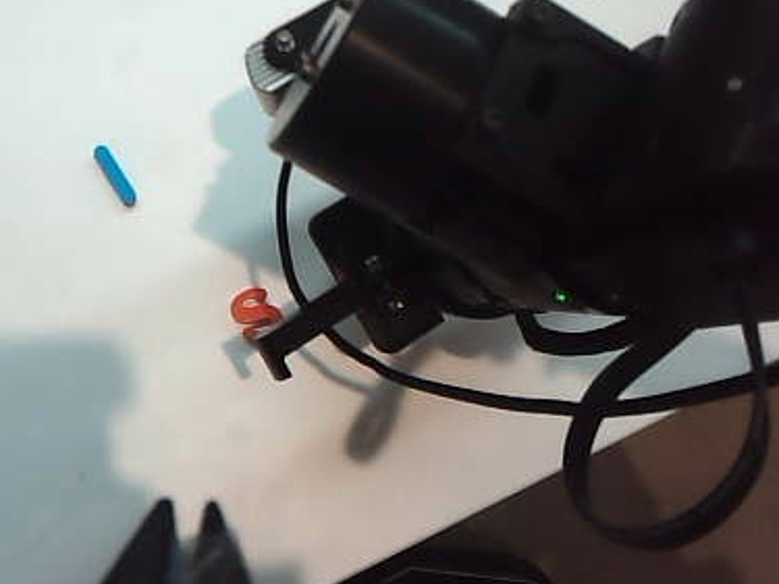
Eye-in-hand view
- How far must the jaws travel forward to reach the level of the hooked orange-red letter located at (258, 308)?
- About 274 millimeters.
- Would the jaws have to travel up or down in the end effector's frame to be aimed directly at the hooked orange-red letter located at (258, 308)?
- Down.
